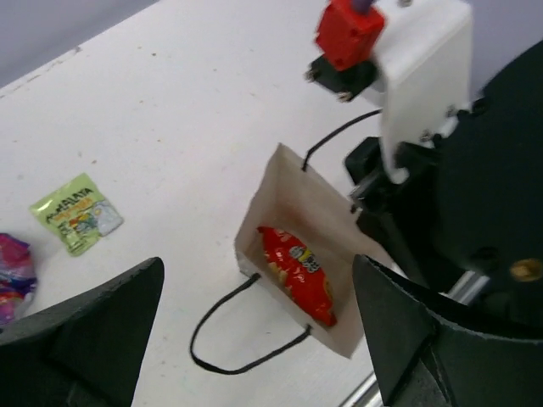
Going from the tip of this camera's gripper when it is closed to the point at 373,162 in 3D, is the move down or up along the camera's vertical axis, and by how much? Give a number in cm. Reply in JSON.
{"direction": "up", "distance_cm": 4.7}

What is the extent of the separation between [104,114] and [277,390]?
1.600 ft

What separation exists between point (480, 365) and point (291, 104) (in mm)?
532

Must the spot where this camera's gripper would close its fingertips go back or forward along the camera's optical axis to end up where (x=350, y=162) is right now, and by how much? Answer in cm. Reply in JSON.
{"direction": "forward", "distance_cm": 2.8}

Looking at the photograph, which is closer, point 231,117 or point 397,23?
point 397,23

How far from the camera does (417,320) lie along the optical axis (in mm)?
86

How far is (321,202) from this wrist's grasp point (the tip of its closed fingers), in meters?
0.189

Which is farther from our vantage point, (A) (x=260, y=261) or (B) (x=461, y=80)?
(A) (x=260, y=261)

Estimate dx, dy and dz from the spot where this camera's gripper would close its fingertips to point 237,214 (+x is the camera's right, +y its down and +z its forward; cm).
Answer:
(-5.0, -1.3, 34.6)

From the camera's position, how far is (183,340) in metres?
0.438

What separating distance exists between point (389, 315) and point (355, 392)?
0.392 m

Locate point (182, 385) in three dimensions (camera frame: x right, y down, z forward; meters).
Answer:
(-0.121, 0.231, 0.422)

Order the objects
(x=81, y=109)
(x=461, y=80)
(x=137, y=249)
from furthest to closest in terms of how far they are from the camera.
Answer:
1. (x=81, y=109)
2. (x=137, y=249)
3. (x=461, y=80)

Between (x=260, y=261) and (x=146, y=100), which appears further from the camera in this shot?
(x=146, y=100)

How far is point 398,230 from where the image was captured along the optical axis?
16.2 centimetres

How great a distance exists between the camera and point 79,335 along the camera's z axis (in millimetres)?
83

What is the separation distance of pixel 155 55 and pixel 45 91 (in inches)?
7.37

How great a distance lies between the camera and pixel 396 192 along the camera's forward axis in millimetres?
156

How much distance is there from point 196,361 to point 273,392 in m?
0.108

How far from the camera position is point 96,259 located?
18.19 inches

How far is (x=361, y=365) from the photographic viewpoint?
44.1cm

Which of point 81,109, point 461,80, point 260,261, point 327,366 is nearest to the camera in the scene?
point 461,80

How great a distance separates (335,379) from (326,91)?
44.4 centimetres

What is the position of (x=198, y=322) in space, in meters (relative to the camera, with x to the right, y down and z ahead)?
(-0.106, 0.158, 0.446)

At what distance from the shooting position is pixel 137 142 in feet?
1.700

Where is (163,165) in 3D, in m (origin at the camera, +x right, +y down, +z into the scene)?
(-0.175, -0.062, 0.509)

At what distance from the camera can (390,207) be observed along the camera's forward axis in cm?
15.6
